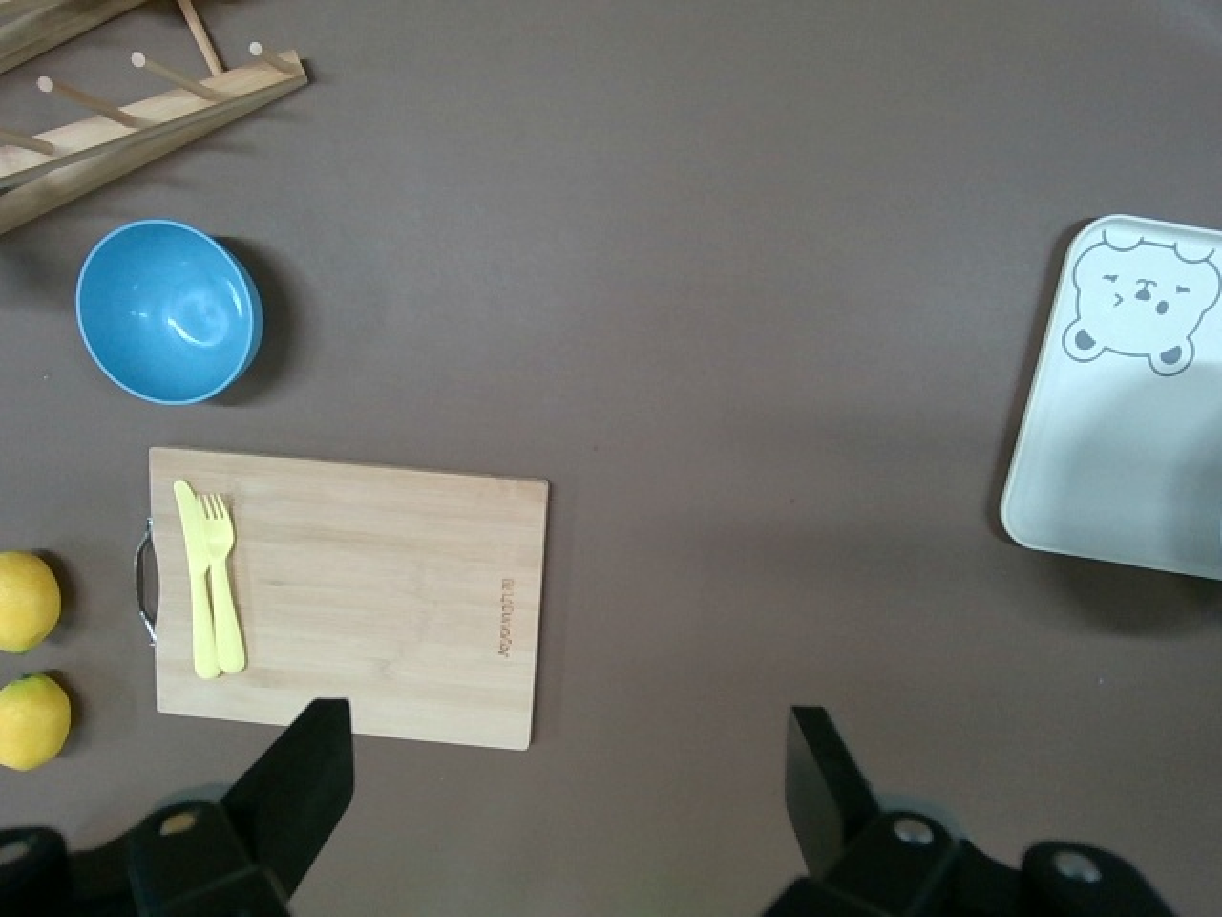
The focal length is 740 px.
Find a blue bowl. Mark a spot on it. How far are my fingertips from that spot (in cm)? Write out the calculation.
Where the fingertips would meet: at (570, 746), depth ≈ 16.4 cm
Blue bowl: at (167, 304), depth ≈ 57.8 cm
Ahead = object depth − fingertip depth = 57.8 − 16.4 = 41.4 cm
Right of the fingertips ≈ -34.4 cm
Down from the fingertips ≈ -19.0 cm
Straight-line distance = √(ahead² + right² + down²) = √(41.4² + (-34.4)² + (-19.0)²) = 57.1 cm
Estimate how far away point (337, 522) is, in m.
0.611
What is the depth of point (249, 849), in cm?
11.2
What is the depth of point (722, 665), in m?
0.636
